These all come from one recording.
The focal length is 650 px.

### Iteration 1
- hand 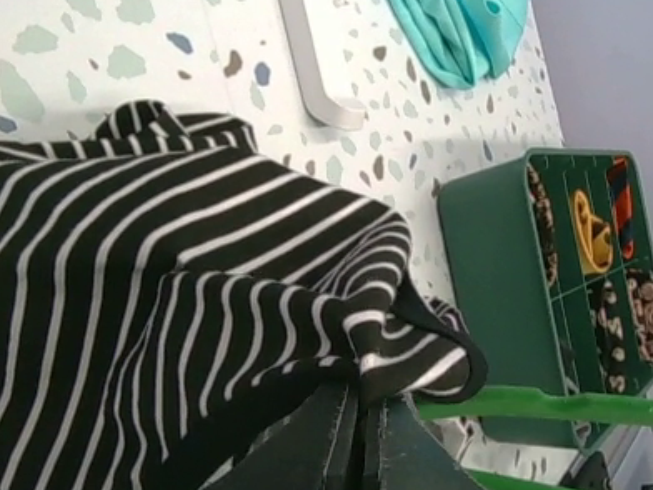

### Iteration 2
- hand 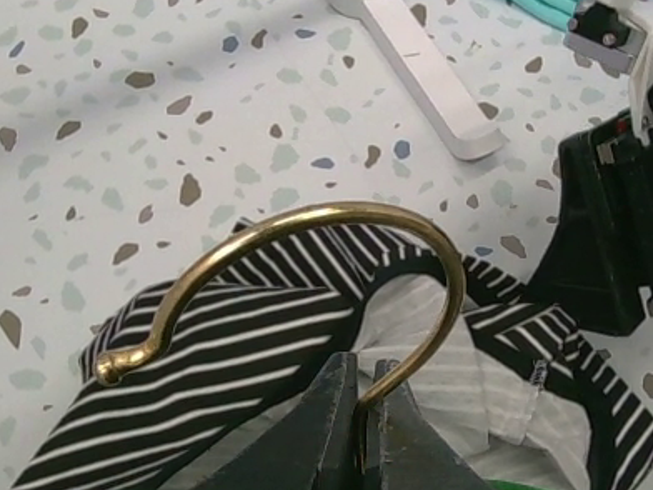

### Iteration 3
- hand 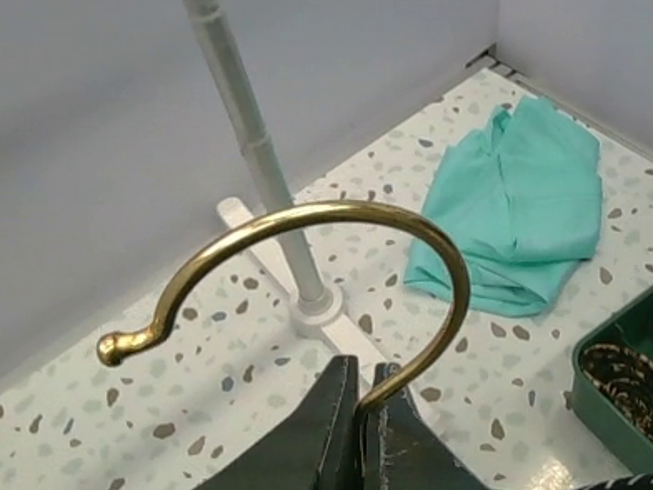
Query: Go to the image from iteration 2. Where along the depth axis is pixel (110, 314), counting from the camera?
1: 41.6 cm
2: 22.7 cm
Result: 1
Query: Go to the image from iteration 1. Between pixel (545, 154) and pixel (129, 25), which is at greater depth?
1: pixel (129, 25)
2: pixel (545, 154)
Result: 2
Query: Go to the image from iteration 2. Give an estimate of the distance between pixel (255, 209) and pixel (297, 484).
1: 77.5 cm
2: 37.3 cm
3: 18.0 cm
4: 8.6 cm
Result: 2
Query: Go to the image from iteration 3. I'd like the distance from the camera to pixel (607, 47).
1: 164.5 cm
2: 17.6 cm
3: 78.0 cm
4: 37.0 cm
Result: 3
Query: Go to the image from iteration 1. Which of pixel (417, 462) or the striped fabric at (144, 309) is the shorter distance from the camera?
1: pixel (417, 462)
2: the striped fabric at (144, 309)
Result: 1
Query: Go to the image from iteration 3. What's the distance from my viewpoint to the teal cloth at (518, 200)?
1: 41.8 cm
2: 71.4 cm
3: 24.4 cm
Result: 2
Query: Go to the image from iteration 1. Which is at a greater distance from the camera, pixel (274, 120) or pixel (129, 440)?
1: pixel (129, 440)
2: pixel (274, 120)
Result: 2
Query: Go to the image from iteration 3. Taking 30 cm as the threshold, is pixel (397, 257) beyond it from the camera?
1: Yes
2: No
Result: 1
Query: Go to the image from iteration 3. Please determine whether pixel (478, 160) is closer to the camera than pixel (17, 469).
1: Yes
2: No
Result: 2
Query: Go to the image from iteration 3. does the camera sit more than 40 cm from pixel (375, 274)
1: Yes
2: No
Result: 1
